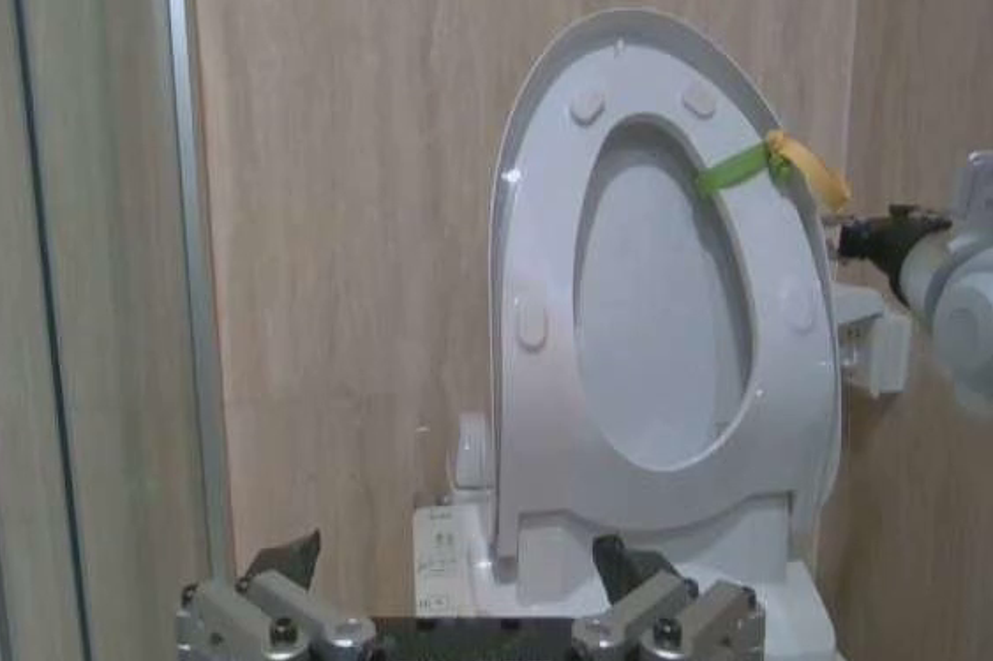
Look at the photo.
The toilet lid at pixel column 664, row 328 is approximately 36.0 centimeters in width.
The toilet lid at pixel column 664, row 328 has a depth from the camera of 67.1 centimeters.
